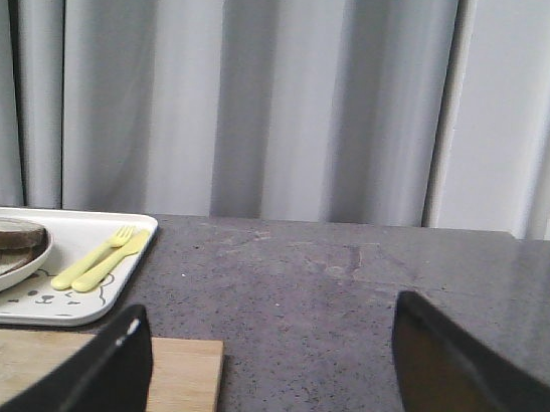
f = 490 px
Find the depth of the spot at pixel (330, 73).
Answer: About 69.5 cm.
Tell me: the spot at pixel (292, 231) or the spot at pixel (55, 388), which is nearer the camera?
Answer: The spot at pixel (55, 388).
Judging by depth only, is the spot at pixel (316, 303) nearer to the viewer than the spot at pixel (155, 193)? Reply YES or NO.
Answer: YES.
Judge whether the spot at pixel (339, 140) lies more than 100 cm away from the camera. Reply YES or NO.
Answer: NO.
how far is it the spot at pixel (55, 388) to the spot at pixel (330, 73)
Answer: About 66.2 cm.
